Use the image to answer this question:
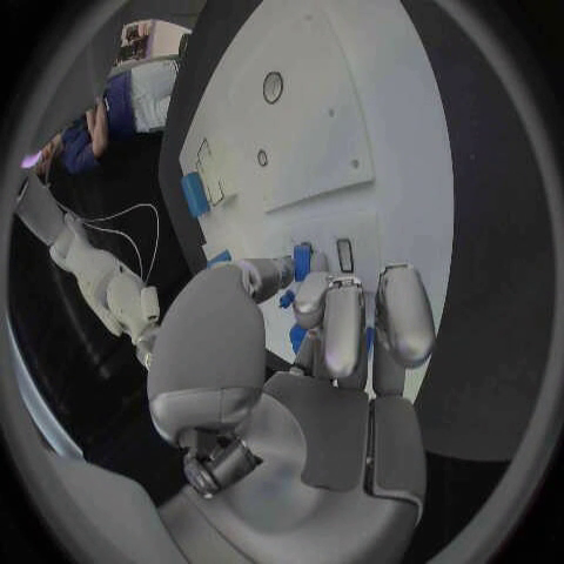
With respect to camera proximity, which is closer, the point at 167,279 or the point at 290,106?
the point at 290,106

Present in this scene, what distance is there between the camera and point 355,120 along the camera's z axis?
0.236 ft

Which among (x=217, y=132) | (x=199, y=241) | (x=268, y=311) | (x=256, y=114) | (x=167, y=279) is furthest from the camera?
(x=167, y=279)

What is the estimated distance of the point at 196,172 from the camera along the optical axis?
21.0 cm

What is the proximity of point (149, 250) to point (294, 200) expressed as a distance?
3.466 ft

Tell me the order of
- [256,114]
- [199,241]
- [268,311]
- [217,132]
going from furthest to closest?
[199,241]
[268,311]
[217,132]
[256,114]

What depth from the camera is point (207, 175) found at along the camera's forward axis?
0.180 m

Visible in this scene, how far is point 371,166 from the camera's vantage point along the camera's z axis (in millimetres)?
80

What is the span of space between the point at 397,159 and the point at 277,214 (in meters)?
0.110

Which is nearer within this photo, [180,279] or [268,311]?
[268,311]

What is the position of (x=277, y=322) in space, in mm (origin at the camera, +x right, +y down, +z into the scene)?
(-10, 53, 254)

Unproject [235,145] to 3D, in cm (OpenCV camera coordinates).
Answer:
(-5.1, -11.6, 14.0)

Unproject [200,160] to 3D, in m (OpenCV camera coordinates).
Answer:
(-0.114, -0.132, 0.175)

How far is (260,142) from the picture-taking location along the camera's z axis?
12.0 cm

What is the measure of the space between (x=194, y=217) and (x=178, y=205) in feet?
0.403

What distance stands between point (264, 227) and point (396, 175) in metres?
0.132

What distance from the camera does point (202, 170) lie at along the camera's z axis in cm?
18.8

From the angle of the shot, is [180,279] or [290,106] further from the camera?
[180,279]

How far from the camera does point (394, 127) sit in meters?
0.063

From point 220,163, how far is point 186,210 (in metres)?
0.248

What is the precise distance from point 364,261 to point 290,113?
10.5 centimetres

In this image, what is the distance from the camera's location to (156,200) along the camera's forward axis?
2.458 ft

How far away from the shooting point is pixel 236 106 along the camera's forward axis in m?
0.117
